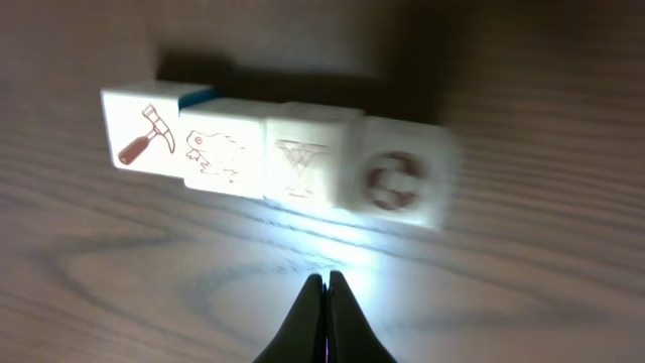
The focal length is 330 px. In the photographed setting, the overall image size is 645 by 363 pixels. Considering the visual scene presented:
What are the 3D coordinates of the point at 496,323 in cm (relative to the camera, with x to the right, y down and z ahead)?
(8.3, 6.7, 15.2)

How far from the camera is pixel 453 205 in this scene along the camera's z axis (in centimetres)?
13.5

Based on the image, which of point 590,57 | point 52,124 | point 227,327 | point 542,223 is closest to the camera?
point 590,57

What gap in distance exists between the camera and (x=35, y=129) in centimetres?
16.1

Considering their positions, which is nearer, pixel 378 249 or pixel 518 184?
pixel 518 184

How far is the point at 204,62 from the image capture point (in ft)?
0.437

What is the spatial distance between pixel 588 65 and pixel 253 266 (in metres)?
0.160

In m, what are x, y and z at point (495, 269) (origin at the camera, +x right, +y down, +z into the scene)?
(0.077, 0.039, 0.142)

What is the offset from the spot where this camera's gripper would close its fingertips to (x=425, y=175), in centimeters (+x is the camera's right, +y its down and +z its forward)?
(3.4, -3.6, 1.0)

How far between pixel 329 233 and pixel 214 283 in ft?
0.239

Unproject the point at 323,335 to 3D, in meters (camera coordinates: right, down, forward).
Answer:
(0.001, 0.031, 0.066)

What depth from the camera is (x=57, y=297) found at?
0.205 metres

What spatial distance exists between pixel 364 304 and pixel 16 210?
200mm

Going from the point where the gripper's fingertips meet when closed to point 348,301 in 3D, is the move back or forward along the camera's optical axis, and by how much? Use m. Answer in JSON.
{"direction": "back", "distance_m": 0.019}

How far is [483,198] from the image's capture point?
0.433 feet

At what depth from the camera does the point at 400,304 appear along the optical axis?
15.8 centimetres

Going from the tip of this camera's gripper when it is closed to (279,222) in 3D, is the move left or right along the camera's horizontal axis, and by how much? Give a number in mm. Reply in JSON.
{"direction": "left", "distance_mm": 19}

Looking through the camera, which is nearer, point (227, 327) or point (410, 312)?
point (410, 312)

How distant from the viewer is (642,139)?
0.375 feet

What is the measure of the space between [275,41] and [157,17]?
5.0 centimetres

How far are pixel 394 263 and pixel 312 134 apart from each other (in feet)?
0.260

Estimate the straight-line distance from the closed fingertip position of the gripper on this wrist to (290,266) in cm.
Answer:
6.9

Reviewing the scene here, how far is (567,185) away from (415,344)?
0.102 metres

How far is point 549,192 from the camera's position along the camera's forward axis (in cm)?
12.6

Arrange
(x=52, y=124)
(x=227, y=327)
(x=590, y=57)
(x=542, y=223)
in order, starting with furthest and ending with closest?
1. (x=227, y=327)
2. (x=52, y=124)
3. (x=542, y=223)
4. (x=590, y=57)

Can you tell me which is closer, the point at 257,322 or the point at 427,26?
the point at 427,26

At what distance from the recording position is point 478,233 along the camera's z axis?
0.452 feet
